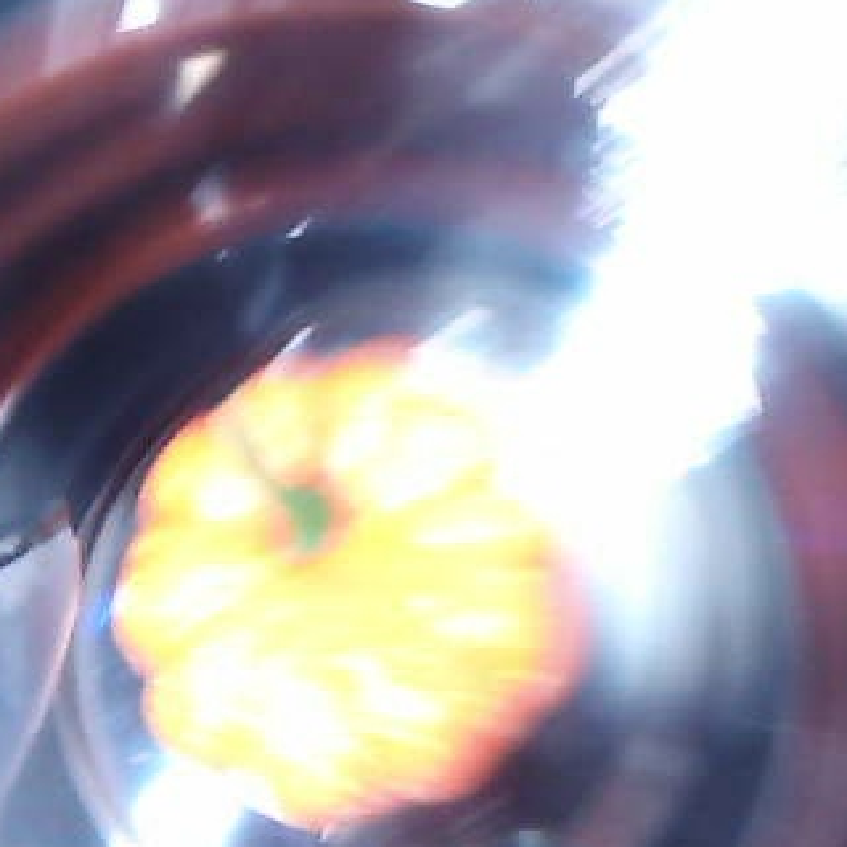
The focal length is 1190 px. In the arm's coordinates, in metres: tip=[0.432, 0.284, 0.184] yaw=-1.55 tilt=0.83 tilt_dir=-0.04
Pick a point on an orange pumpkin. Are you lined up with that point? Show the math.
Orange pumpkin: pixel (340, 591)
Going straight down, the gripper lands at: (466, 640)
Error right in the image: about -0.020 m
Error up in the image: about 0.006 m
Image right, in the arm's axes = (cos(yaw), sin(yaw)) = (cos(-1.55), sin(-1.55)) = (0.021, -1.000)
Image up, in the arm's axes = (-sin(yaw), cos(yaw)) = (1.000, 0.021)
Move = error right * image right + error up * image up = -0.020 * (0.021, -1.000) + 0.006 * (1.000, 0.021) = (0.006, 0.020) m
New position = tip + move = (0.432, 0.284) + (0.006, 0.020) = (0.438, 0.304) m
Length of the move = sqrt(0.006^2 + 0.020^2) = 0.021 m
Lined up (within 0.02 m)? 0.021 >= 0.02, so no
